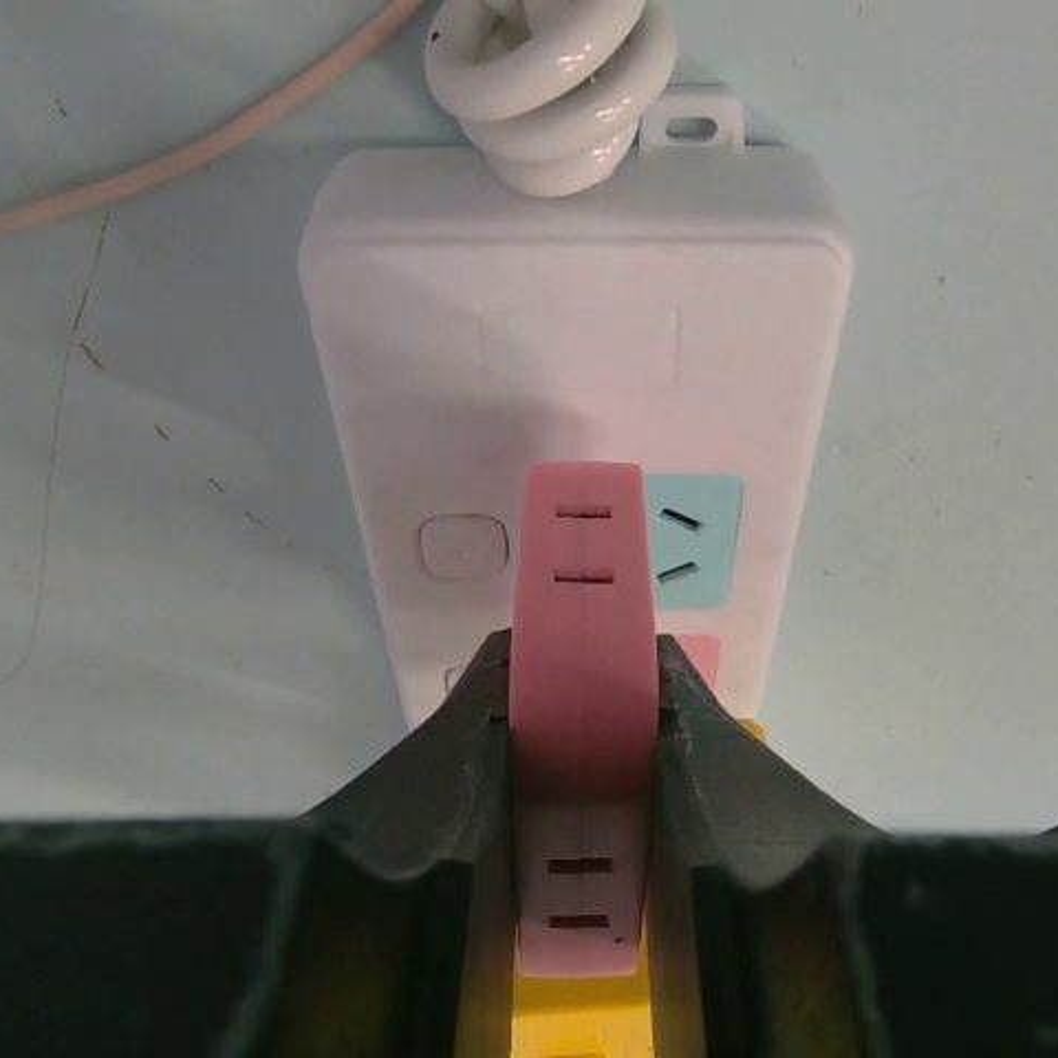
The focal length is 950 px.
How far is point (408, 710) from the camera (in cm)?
20.2
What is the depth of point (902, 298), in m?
0.169
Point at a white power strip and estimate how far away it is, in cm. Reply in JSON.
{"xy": [605, 325], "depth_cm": 13.6}
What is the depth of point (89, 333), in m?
0.169
